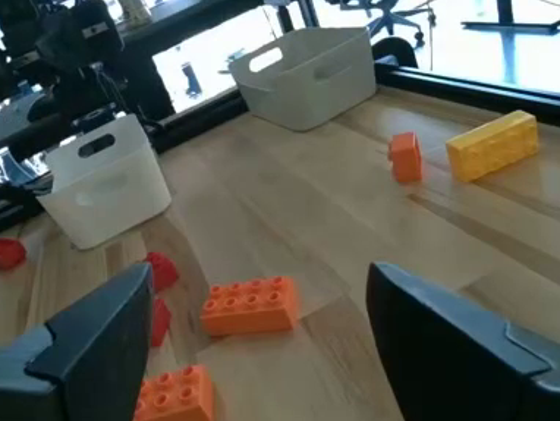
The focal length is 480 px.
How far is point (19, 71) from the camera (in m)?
0.50
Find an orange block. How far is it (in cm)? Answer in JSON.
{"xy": [173, 412], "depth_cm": 27.1}
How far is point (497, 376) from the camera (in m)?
0.06
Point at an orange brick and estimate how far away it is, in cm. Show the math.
Pixel: (405, 157)
Opposite edges: (400, 133), (409, 181)
Span in the image = √((409 − 400)² + (181 − 133)²) = 49 px
True span ≈ 4.3 cm
Depth = focal length × true span / span in the image = 480 × 4.3 / 49 = 42.1 cm
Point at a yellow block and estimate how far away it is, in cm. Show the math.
Pixel: (499, 143)
Opposite edges: (485, 125), (502, 166)
Span in the image = √((502 − 485)² + (166 − 125)²) = 44 px
True span ≈ 3.5 cm
Depth = focal length × true span / span in the image = 480 × 3.5 / 44 = 38.2 cm
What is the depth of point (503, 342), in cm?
6.8
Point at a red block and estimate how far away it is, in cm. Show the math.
Pixel: (163, 267)
Opposite edges: (158, 253), (168, 287)
Span in the image = √((168 − 158)² + (287 − 253)²) = 35 px
True span ≈ 3.1 cm
Depth = focal length × true span / span in the image = 480 × 3.1 / 35 = 42.5 cm
